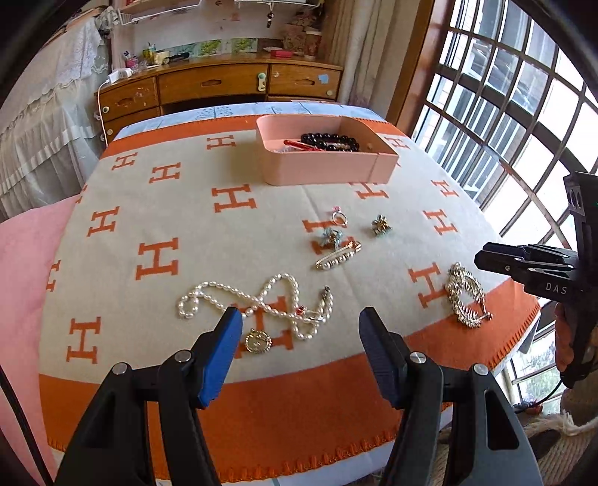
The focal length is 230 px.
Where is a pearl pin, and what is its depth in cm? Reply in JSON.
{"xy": [338, 255], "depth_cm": 21.7}
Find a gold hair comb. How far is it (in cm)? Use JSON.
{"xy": [465, 295], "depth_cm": 20.7}
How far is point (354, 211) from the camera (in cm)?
26.0
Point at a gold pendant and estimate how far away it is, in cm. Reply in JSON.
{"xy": [258, 340], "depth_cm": 16.1}
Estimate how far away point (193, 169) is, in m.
0.276
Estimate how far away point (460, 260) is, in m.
0.237
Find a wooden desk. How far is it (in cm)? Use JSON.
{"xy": [224, 86], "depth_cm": 77.1}
